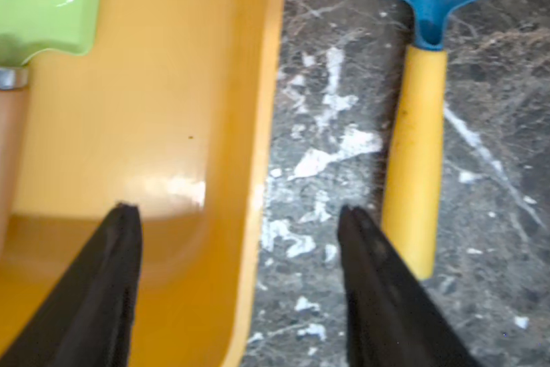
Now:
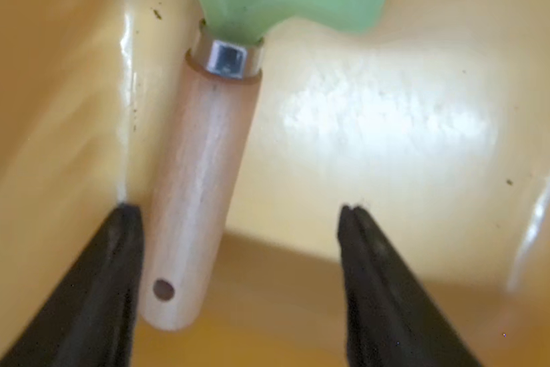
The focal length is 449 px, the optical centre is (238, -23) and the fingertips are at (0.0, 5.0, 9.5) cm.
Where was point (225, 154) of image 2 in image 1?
[6, 139]
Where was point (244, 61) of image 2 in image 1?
[14, 77]
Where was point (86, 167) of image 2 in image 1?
out of view
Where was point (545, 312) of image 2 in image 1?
[218, 217]
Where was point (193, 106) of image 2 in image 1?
out of view
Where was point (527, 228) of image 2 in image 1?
[204, 166]
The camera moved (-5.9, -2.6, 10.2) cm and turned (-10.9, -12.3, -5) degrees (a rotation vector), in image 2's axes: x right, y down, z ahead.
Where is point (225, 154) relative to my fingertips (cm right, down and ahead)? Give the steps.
In image 1: (6, 139)
Lens distortion: small
Corrected for the turn = (6, 139) rotated by (10.9, 12.3, 5) degrees = (117, 24)
Disparity in y = 24 - 154 = -130 px
Pixels from centre = 24 - (-23) = 47 px
Depth = (focal length * move down - pixels from centre * move ahead) / disparity = (449 * (-2.6) - 47 * 10.2) / (-130) = (-1167.4 - 479.4) / (-130) = -1646.8 / (-130) = 12.7 cm
Right of the camera ~ -0.4 cm
Down from the camera ~ 4.7 cm
Offset = (right, down, depth) - fingertips = (-0.4, 4.7, 12.7) - (0.0, 5.0, 9.5) = (-0.4, -0.3, 3.2) cm
If I closed now, would that point be between the fingertips? no
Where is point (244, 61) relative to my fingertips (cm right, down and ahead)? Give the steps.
In image 1: (14, 77)
Lens distortion: small
Corrected for the turn = (14, 77) rotated by (10.9, 12.3, 5) degrees = (124, -28)
Disparity in x = 124 - 244 = -120 px
Pixels from centre = 124 - 238 = -114 px
Depth = (focal length * move right - pixels from centre * move ahead) / disparity = (449 * (-5.9) - (-114) * 10.2) / (-120) = (-2649.1 - (-1162.8)) / (-120) = -1486.3 / (-120) = 12.4 cm
Right of the camera = (x - centre x) * depth / focal length = (244 - 238) * 12.4 / 449 = 0.2 cm
Down from the camera = (y - centre y) * depth / focal length = (61 - (-23)) * 12.4 / 449 = 2.3 cm
Offset = (right, down, depth) - fingertips = (0.2, 2.3, 12.4) - (0.0, 5.0, 9.5) = (0.2, -2.7, 2.9) cm
If I closed now, would that point be between the fingertips? no
